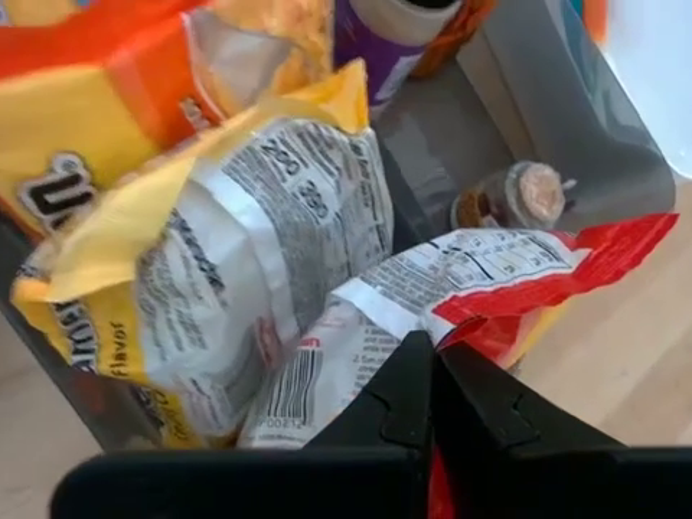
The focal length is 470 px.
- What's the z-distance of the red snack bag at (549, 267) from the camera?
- About 12.1 cm.
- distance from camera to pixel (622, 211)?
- About 25.0 cm.
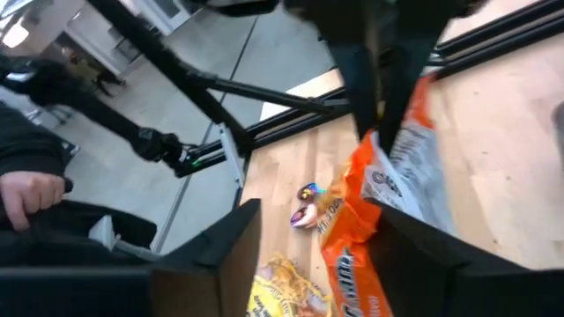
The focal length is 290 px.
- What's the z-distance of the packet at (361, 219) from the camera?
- About 9.8 cm.
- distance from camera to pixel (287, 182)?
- About 56.3 cm.
